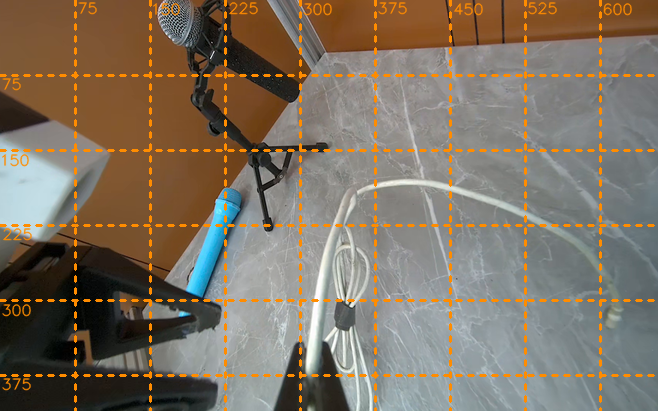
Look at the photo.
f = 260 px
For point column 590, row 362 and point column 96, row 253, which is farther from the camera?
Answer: point column 590, row 362
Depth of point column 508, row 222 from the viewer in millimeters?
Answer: 275
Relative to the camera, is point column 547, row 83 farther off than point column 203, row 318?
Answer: yes
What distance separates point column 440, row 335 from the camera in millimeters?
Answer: 259
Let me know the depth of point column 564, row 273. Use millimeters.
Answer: 237
